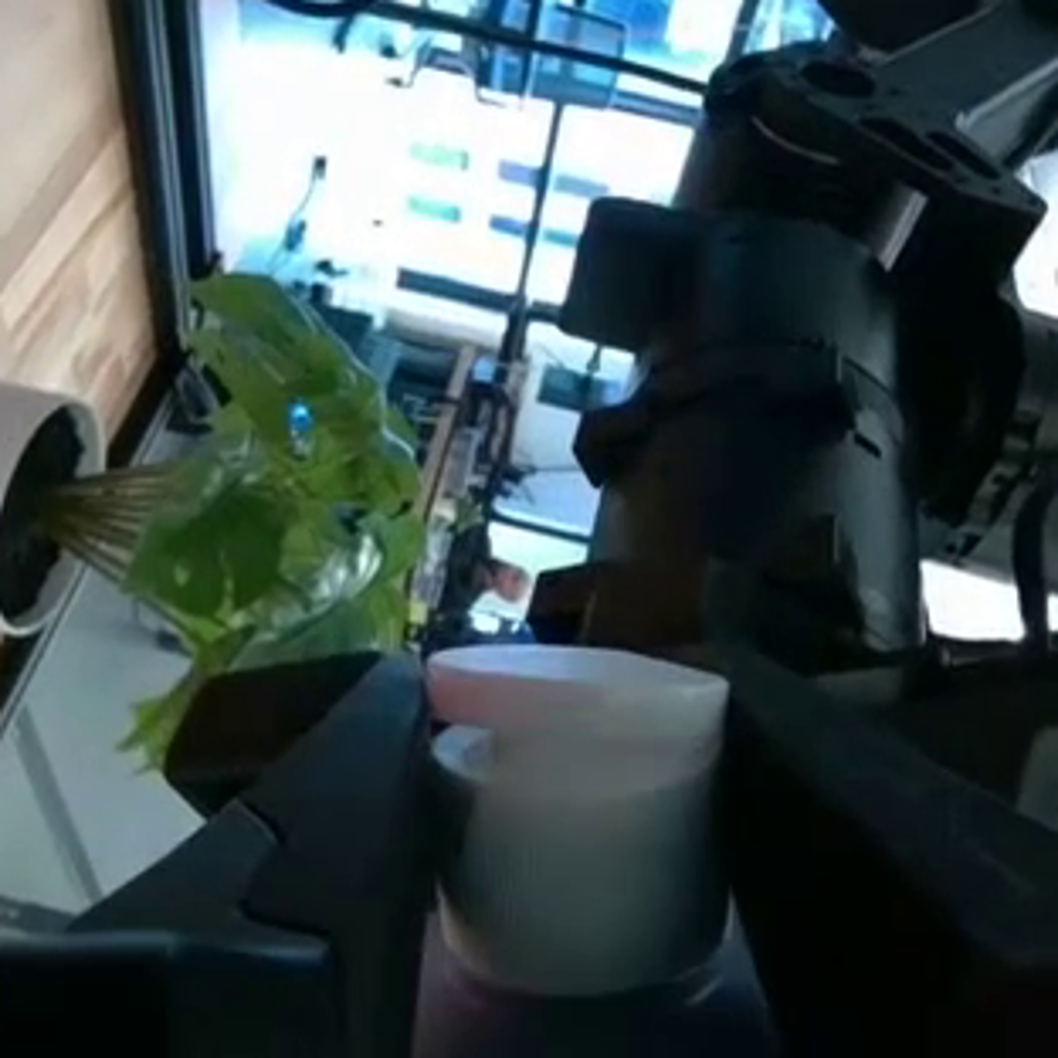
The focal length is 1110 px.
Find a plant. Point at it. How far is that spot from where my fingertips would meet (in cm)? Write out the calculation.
Where the fingertips would meet: pixel (592, 714), depth ≈ 10.9 cm
Plant: pixel (259, 500), depth ≈ 39.1 cm
Ahead = object depth - fingertip depth = 39.1 - 10.9 = 28.2 cm
Right of the fingertips ≈ -9.0 cm
Down from the fingertips ≈ -2.7 cm
Straight-line distance = sqrt(ahead^2 + right^2 + down^2) = sqrt(28.2^2 + (-9.0)^2 + (-2.7)^2) = 29.7 cm
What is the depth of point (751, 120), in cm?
25.2
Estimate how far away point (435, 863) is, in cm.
9.5
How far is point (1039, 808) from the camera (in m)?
0.12
